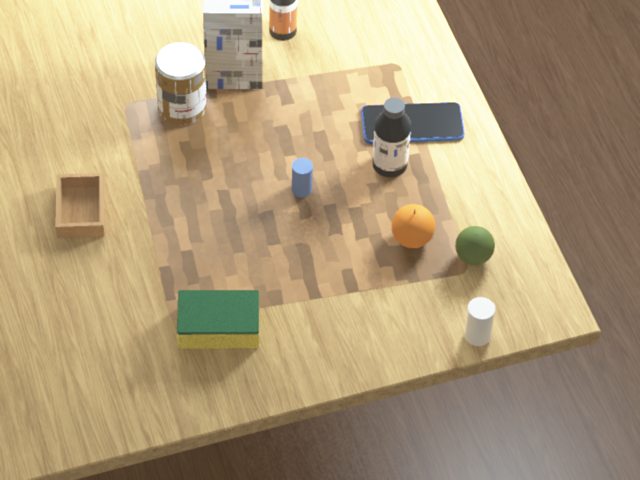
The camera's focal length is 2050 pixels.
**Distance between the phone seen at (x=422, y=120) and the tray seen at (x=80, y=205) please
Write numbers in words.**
Two feet.

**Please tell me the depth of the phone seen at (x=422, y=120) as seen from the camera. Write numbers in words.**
Ten feet.

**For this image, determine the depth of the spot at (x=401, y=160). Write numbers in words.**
Ten feet.

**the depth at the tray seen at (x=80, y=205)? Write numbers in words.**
Ten feet.

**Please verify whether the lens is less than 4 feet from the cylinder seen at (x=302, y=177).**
No.

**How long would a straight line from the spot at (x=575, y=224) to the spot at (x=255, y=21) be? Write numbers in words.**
Three feet.

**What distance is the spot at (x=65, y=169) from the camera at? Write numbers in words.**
Ten feet.

